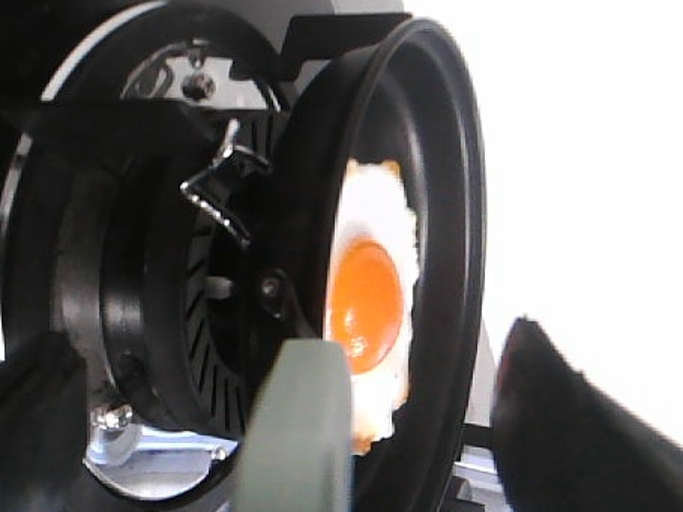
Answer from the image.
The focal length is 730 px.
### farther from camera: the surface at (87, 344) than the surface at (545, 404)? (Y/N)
Y.

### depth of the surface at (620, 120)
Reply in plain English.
The distance from the camera to the surface at (620, 120) comes out to 0.51 m.

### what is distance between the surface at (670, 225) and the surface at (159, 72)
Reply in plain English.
A string stretched from the surface at (670, 225) to the surface at (159, 72) would measure 0.49 m.

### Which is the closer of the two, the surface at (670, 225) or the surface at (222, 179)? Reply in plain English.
Of the surface at (670, 225) and the surface at (222, 179), nearest the camera position is the surface at (222, 179).

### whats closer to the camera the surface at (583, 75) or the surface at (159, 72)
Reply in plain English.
Between the surface at (583, 75) and the surface at (159, 72), the lens is nearest to the surface at (159, 72).

